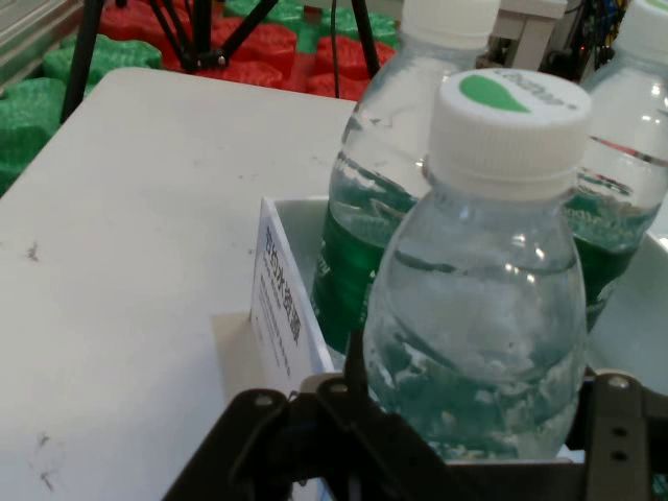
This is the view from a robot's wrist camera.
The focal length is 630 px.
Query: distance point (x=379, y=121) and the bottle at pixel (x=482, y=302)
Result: about 10.8 centimetres
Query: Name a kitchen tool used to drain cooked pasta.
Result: A colander
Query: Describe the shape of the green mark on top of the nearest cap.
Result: It is shaped like a leaf or a teardrop, with one pointed end.
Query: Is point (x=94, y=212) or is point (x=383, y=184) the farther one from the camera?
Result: point (x=94, y=212)
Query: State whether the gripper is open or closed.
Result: The gripper is partly open, with its jaws on either side of the nearest bottle.
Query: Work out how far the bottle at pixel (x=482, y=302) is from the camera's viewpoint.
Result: about 13.6 centimetres
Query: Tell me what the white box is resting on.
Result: The white box is resting on a white tabletop.
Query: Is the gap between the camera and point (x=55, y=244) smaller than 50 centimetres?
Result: yes
